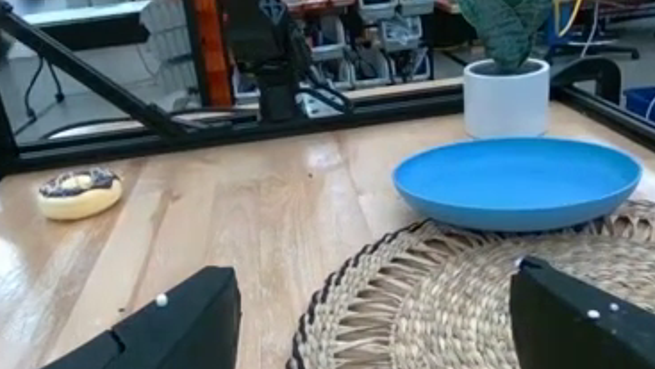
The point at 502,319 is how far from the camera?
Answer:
Its depth is about 35.3 centimetres.
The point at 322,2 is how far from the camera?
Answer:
Its depth is about 224.6 centimetres.
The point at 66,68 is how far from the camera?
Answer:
Its depth is about 69.1 centimetres.
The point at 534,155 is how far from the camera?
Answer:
Its depth is about 54.4 centimetres.
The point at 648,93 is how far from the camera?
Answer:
Its depth is about 286.2 centimetres.
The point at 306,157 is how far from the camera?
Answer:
Its depth is about 67.2 centimetres.
